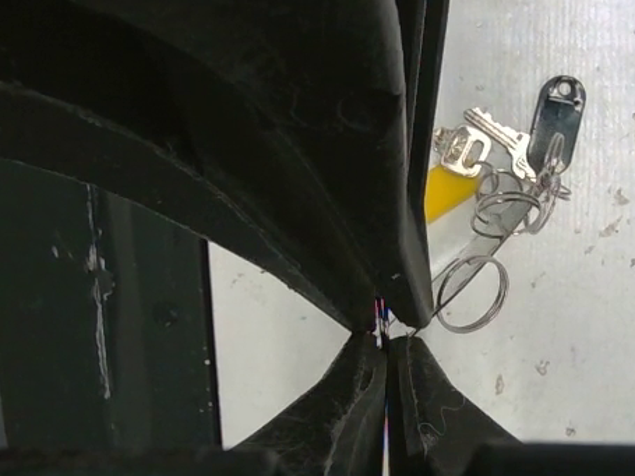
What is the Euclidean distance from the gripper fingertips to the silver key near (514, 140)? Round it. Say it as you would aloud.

seven inches

